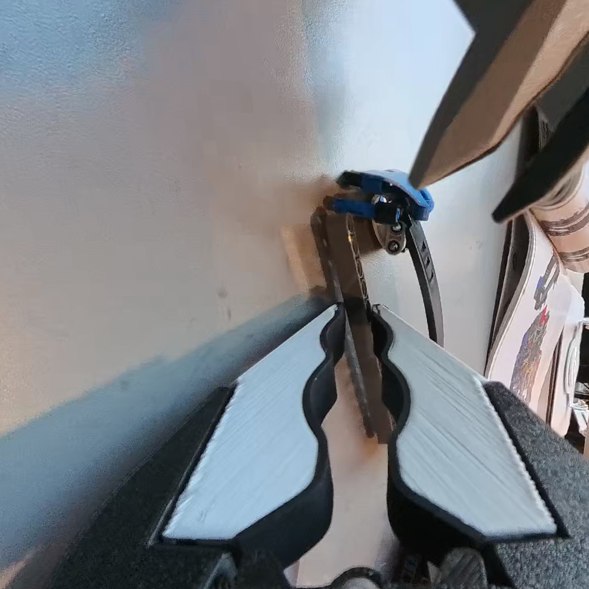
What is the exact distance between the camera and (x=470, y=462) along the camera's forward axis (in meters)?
0.07

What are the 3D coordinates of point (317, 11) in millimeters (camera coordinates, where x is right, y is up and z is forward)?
(10, 93, 147)

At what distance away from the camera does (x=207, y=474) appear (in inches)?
2.87

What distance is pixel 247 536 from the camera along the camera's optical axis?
60 mm

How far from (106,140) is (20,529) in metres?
0.09

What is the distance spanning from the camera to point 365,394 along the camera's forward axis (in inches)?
6.51

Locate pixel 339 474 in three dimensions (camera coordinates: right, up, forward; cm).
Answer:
(2.0, -7.8, 15.9)

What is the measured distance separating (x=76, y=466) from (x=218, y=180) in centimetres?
8.1

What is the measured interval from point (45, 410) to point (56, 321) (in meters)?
0.02

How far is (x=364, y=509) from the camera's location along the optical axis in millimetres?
172

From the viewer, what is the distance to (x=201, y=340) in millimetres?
116

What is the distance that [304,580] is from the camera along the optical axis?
5.69 inches

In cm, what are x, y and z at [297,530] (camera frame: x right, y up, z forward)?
(0.1, -4.2, 6.5)

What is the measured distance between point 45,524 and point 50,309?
4.7cm

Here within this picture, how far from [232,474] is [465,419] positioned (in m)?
0.05

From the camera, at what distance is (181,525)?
6.4 cm

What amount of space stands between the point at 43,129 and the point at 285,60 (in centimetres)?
7.6

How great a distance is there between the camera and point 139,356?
0.344ft
